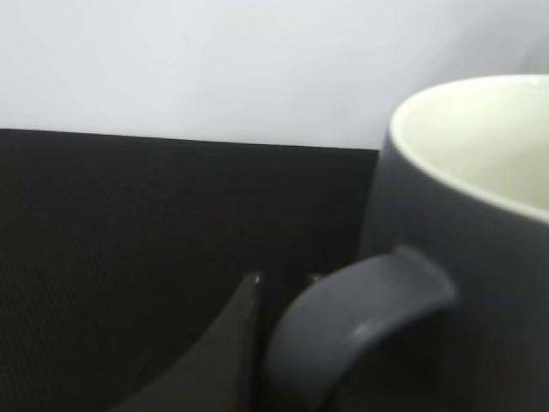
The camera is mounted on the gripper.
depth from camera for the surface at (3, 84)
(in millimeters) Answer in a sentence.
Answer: The z-distance from the camera to the surface at (3, 84) is 259 millimetres.
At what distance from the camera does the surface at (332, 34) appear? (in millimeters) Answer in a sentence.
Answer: From the lens, the surface at (332, 34) is about 240 millimetres away.
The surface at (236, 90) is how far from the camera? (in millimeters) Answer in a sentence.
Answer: From where the picture was taken, the surface at (236, 90) is about 259 millimetres away.
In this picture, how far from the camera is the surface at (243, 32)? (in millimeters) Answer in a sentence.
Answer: From the viewpoint of this photo, the surface at (243, 32) is 240 millimetres away.
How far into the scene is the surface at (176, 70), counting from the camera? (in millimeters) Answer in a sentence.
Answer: The z-distance from the camera to the surface at (176, 70) is 253 millimetres.
